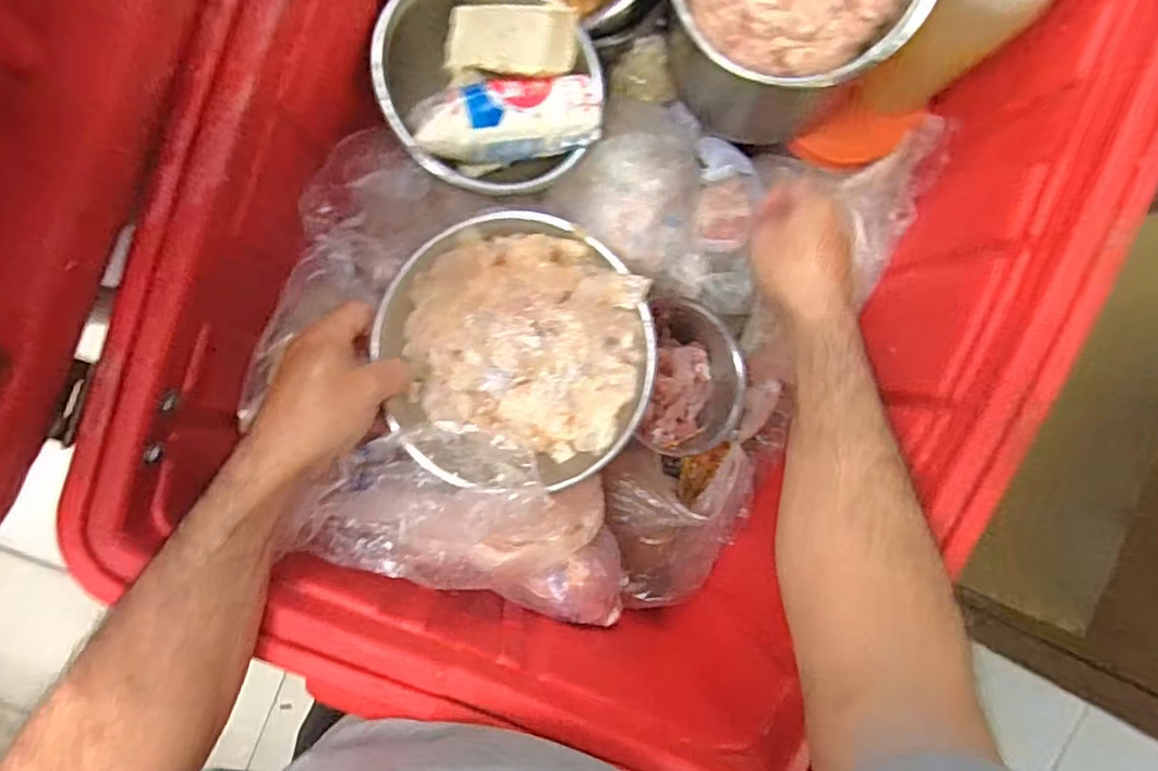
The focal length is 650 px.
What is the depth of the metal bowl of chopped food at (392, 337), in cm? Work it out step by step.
Endpoints: (367, 348), (656, 348)
True span ≈ 18.6 cm
Span in pixels = 656 - 367 = 289 px
Distance = focal length * true span / span in pixels = 650 * 18.6 / 289 = 41.8 cm
